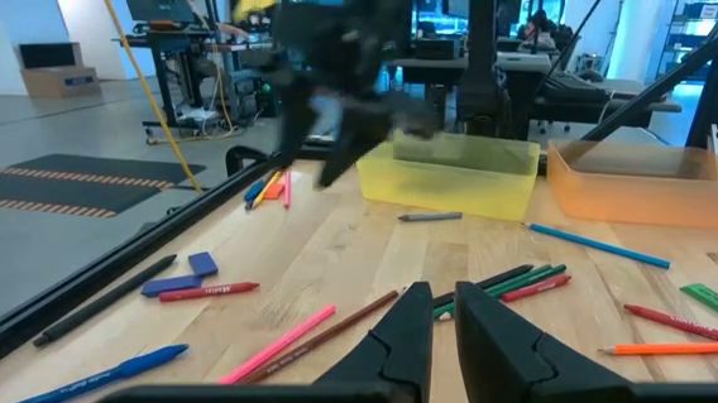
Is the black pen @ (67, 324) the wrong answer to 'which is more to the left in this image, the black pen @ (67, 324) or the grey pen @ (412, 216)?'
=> no
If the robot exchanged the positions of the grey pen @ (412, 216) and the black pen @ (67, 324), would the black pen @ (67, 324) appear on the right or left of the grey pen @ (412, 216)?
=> right
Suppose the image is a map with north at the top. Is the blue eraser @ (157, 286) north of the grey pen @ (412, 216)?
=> no
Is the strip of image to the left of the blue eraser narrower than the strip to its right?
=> yes
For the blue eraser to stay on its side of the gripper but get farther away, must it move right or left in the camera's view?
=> left
